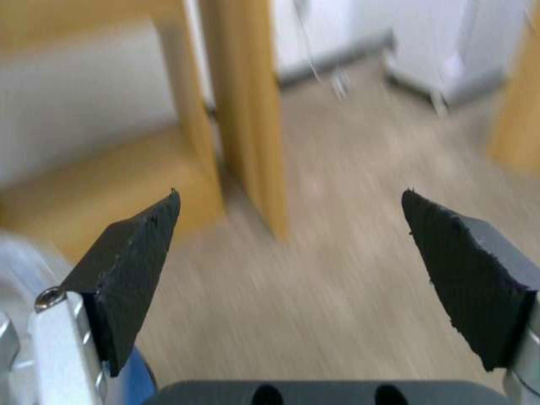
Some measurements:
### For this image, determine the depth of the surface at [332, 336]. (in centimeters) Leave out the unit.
51.4

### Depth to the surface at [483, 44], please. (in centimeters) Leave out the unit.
91.6

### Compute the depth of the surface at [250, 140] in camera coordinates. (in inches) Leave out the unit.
25.2

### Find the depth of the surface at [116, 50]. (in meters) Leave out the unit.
0.913

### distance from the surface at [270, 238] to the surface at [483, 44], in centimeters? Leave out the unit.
89.8

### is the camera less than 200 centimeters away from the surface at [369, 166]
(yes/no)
yes

